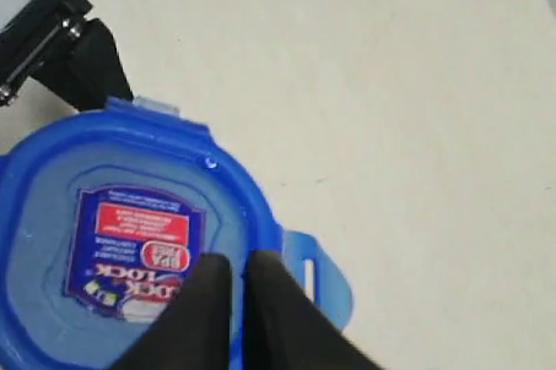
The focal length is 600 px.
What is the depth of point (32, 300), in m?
0.166
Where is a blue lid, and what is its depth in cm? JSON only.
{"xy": [70, 235], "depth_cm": 17.6}
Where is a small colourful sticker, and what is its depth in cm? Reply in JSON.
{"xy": [139, 235], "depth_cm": 18.5}
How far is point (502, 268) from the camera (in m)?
0.426
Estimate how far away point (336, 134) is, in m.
0.405
